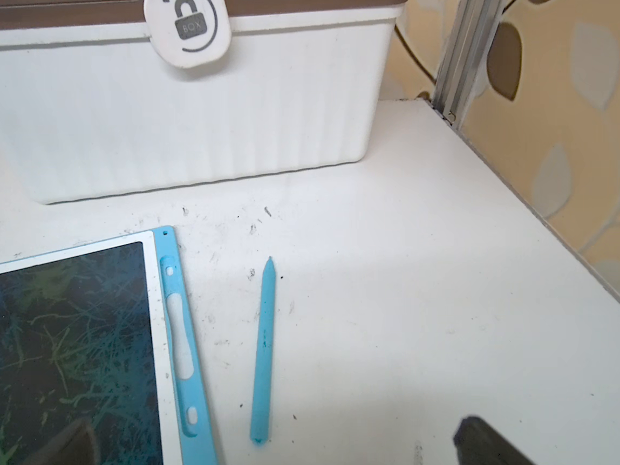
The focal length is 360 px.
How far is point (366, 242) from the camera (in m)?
0.279
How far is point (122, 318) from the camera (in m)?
0.228
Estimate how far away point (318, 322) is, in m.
0.226
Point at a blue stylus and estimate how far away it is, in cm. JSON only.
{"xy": [261, 380], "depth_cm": 19.8}
